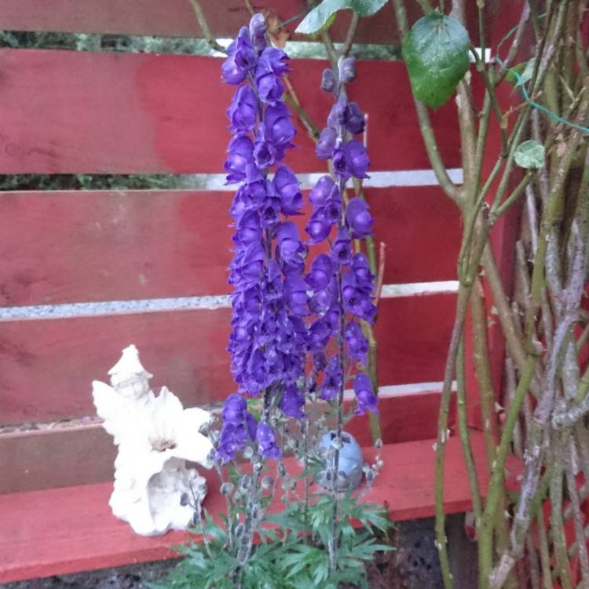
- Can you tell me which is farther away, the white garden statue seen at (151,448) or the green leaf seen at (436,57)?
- The white garden statue
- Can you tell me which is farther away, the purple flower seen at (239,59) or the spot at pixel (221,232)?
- The spot at pixel (221,232)
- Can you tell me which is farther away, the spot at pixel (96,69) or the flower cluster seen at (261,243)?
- The spot at pixel (96,69)
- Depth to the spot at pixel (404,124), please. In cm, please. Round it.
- 114 cm
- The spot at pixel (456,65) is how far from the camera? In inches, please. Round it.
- 28 in
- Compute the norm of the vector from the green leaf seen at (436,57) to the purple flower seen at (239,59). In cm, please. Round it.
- 15 cm
